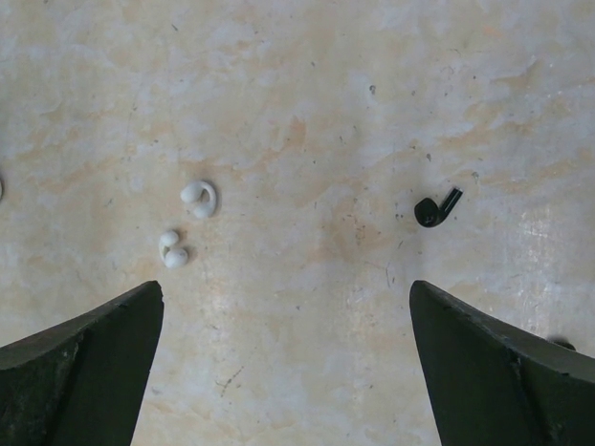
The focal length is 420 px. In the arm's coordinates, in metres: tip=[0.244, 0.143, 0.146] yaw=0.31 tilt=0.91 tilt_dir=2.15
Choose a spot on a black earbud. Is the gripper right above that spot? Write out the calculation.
Black earbud: at (429, 214)
Spot straight below the gripper: (354, 262)
Offset right in the picture ≈ 0.049 m
Offset up in the picture ≈ 0.031 m
Picture right, in the arm's axes = (cos(yaw), sin(yaw)) = (cos(0.31), sin(0.31)) = (0.952, 0.305)
Picture up, in the arm's axes = (-sin(yaw), cos(yaw)) = (-0.305, 0.952)
Move = offset right × picture right + offset up × picture up = 0.049 × (0.952, 0.305) + 0.031 × (-0.305, 0.952) = (0.037, 0.044) m
Goal = tip + move = (0.244, 0.143) + (0.037, 0.044) = (0.281, 0.187) m
Distance to move = √(0.037² + 0.044²) = 0.057 m
Lined up (within 0.02 m)? 0.057 ≥ 0.02, so no
